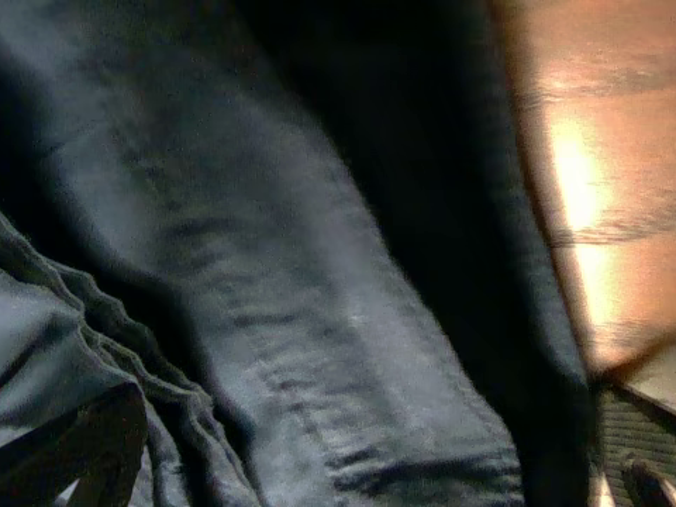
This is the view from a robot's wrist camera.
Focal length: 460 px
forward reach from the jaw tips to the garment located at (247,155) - 0.6 inches
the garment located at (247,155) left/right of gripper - Left
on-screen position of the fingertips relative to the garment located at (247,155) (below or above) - Below
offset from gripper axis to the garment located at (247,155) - Left: 0.9 inches; up: 2.0 inches
